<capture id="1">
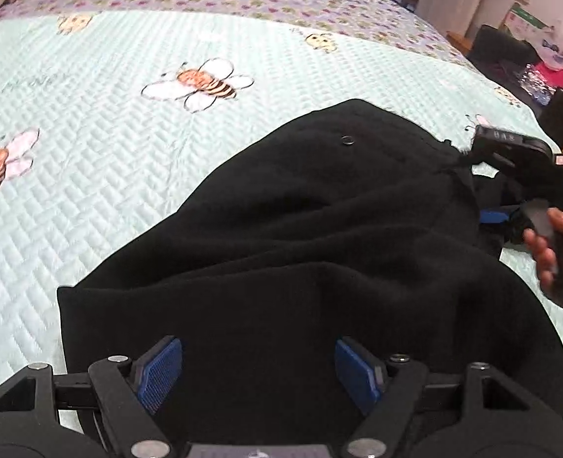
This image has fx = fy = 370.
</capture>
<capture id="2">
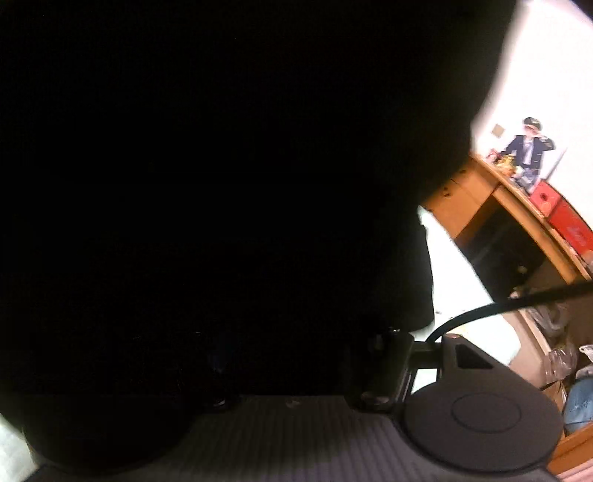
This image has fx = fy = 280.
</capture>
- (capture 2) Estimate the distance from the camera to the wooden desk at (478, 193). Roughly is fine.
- In camera coordinates, the wooden desk at (478, 193) has a depth of 1017 mm.
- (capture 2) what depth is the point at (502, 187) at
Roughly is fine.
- The point at (502, 187) lies at roughly 904 mm from the camera.
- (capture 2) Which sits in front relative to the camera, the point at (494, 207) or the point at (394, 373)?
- In the comparison between the point at (494, 207) and the point at (394, 373), the closer to the camera is the point at (394, 373).
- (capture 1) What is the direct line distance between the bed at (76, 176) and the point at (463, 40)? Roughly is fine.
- Taking depth into account, the bed at (76, 176) and the point at (463, 40) are 2285 mm apart.
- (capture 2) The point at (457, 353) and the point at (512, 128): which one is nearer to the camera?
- The point at (457, 353) and the point at (512, 128) differ in depth, and the closer of them is the point at (457, 353).
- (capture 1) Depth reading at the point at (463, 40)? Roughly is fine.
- The range from the camera to the point at (463, 40) is 1833 mm.
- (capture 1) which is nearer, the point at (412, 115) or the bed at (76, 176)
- Depth-wise, of the point at (412, 115) and the bed at (76, 176), the nearer is the bed at (76, 176).
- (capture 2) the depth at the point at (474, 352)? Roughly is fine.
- By my estimate, the point at (474, 352) is 74 mm from the camera.
